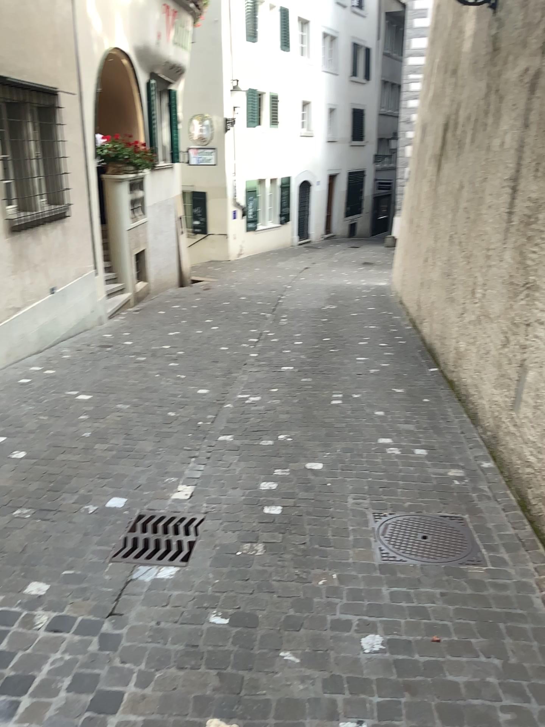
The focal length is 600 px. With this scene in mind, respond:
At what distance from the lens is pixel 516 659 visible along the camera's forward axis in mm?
2162

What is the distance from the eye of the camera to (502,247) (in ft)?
12.5

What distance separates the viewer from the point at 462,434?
4348mm

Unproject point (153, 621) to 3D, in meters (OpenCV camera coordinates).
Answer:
(-0.46, 1.04, 2.36)

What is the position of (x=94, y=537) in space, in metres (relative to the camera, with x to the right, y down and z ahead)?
(-0.88, 0.90, 2.99)

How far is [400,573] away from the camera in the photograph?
2.71 metres

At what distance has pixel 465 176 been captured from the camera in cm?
489

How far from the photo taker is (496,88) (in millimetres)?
4254

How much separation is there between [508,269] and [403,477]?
142 cm

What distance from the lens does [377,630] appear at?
2.32 m

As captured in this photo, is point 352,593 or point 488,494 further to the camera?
point 488,494

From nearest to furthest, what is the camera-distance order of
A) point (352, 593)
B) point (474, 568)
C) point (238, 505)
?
point (352, 593)
point (474, 568)
point (238, 505)

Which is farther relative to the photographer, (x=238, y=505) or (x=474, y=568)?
(x=238, y=505)

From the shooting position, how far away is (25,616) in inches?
93.4

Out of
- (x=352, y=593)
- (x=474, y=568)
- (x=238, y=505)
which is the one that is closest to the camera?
(x=352, y=593)

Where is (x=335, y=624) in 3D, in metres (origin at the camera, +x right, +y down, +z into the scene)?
(0.25, 1.05, 2.35)

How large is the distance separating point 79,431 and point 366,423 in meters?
2.14

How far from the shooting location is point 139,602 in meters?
2.49

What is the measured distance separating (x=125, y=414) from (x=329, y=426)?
1.61 meters

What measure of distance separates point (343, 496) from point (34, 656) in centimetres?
183

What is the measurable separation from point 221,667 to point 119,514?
4.28 feet

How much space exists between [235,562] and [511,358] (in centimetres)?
197

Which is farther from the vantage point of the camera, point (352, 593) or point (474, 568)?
point (474, 568)
